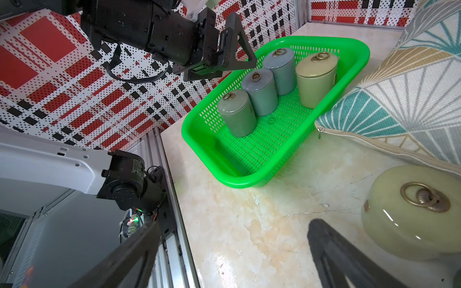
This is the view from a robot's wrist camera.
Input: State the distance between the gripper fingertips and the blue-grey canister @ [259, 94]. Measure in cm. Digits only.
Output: 33.5
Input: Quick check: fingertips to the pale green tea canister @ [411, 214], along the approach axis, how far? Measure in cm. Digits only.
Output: 5.0
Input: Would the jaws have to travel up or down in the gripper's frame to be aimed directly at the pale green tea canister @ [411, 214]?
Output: down
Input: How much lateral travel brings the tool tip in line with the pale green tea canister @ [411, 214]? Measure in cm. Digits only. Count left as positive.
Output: -17.7
